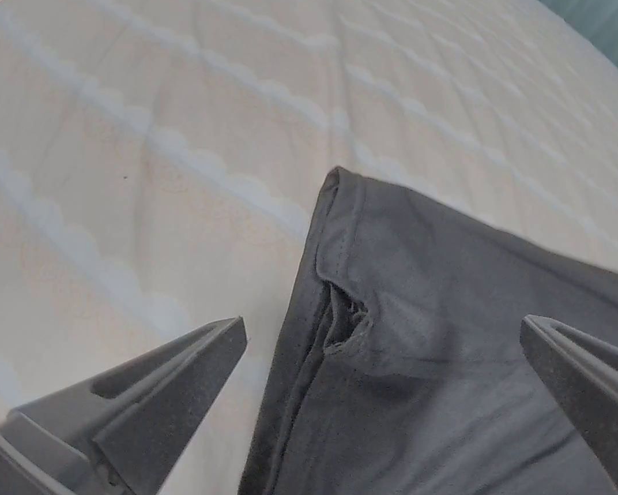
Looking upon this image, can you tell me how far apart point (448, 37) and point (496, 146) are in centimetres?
17.7

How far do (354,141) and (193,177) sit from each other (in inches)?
4.11

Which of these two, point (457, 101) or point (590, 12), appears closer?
point (457, 101)

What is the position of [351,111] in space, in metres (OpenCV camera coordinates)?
(0.029, -0.098, 0.200)

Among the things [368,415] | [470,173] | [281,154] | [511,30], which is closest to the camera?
[368,415]

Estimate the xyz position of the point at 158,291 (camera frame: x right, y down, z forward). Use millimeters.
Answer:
(-70, 22, 139)

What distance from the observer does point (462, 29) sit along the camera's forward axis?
0.985 ft

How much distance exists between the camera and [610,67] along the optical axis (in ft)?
1.862

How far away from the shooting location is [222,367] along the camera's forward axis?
0.308ft

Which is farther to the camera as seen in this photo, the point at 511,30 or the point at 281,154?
the point at 511,30

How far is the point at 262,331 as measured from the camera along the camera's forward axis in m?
0.142

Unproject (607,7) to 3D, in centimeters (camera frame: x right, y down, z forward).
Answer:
(131.8, -103.6, 61.6)

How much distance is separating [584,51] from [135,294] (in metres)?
1.131

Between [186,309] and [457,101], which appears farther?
[457,101]

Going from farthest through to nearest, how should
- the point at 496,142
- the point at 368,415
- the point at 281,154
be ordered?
1. the point at 496,142
2. the point at 281,154
3. the point at 368,415

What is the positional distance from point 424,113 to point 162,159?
0.196 meters

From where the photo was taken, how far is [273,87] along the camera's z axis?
19.1cm

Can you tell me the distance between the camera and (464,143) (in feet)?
0.707

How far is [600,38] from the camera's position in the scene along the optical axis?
29.34 inches

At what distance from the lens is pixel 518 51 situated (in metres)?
0.330

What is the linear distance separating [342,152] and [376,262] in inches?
2.92

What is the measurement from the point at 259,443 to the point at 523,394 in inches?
5.95

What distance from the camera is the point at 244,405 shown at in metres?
0.130
